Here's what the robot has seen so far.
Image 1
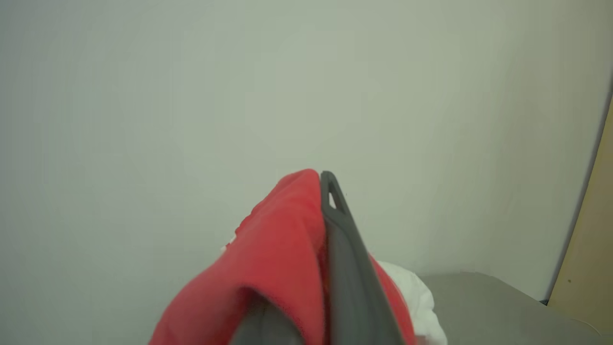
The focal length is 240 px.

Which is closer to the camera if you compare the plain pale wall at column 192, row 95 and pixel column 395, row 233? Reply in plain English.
Comparing how far the plain pale wall at column 192, row 95 and pixel column 395, row 233 are from the camera, the nearer is the plain pale wall at column 192, row 95.
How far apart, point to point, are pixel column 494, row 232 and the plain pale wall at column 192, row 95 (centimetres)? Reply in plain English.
A straight line from pixel column 494, row 232 to the plain pale wall at column 192, row 95 would be 94.3 cm long.
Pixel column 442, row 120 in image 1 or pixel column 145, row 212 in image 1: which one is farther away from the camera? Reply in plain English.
Seen from the camera, of pixel column 442, row 120 in image 1 and pixel column 145, row 212 in image 1 the further one is pixel column 442, row 120 in image 1.
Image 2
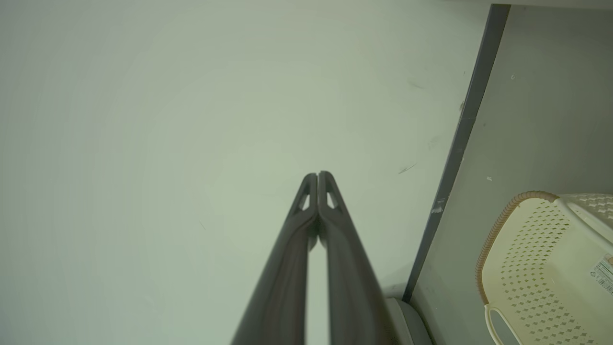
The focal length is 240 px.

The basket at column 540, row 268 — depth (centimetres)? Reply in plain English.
The basket at column 540, row 268 appears at a camera distance of 44.0 cm.
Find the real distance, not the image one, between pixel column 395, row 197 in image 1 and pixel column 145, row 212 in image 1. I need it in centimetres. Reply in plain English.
As the crow flies, pixel column 395, row 197 in image 1 to pixel column 145, row 212 in image 1 is 61.2 cm.
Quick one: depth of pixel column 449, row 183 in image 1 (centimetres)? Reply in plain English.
The distance between the camera and pixel column 449, row 183 in image 1 comes out to 67.6 cm.
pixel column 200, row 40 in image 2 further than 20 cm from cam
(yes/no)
Yes
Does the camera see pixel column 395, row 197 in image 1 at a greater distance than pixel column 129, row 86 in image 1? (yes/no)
Yes
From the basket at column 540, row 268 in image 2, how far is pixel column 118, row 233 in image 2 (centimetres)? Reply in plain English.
From the basket at column 540, row 268 in image 2 to pixel column 118, row 233 in image 2 it is 102.7 cm.
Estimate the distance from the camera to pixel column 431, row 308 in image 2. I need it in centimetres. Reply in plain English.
From where the picture was taken, pixel column 431, row 308 in image 2 is about 97.4 cm away.
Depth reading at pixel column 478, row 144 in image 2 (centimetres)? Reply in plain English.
From where the picture was taken, pixel column 478, row 144 in image 2 is about 59.9 cm away.
